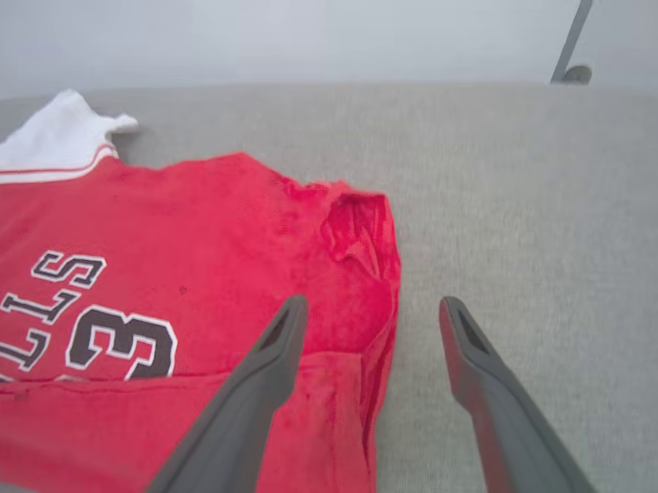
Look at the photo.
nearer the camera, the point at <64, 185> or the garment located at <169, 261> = the garment located at <169, 261>
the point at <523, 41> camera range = 44.5 cm
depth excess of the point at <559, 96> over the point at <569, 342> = 12.3 cm
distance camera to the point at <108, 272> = 26.6 cm
